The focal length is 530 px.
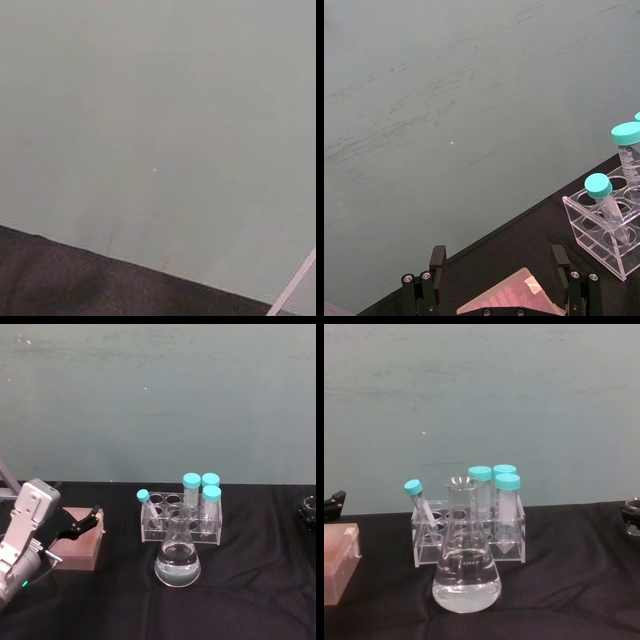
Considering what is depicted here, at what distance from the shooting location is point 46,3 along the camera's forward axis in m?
0.568

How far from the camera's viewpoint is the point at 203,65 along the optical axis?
1.951 ft

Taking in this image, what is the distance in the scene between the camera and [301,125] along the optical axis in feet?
2.044

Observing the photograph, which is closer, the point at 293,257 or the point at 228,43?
the point at 228,43

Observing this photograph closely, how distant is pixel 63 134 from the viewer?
2.157 feet

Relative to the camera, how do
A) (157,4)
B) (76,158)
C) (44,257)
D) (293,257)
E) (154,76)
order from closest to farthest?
(44,257) < (157,4) < (154,76) < (76,158) < (293,257)

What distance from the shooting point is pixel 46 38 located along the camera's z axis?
1.935 ft

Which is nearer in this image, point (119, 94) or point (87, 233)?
point (119, 94)

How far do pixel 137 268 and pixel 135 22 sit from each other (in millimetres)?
357

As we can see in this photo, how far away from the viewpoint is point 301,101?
607 millimetres

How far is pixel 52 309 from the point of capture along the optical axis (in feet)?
0.797

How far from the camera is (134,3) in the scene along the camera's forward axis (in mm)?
564

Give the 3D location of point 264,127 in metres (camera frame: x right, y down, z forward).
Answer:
(0.115, -0.033, 0.629)

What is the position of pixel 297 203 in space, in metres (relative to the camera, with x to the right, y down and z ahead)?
(0.164, 0.057, 0.680)

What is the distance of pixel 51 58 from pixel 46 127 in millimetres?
94

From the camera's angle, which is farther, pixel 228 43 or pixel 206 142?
pixel 206 142

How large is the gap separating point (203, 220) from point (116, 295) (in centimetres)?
45.6

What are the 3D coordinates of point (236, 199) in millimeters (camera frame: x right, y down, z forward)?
(94, 52, 688)

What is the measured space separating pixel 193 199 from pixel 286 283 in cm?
18.2

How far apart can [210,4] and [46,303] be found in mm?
400

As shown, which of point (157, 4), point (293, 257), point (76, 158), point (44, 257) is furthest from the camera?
point (293, 257)

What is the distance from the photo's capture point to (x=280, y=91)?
604 millimetres

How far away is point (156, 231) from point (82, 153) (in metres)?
0.154
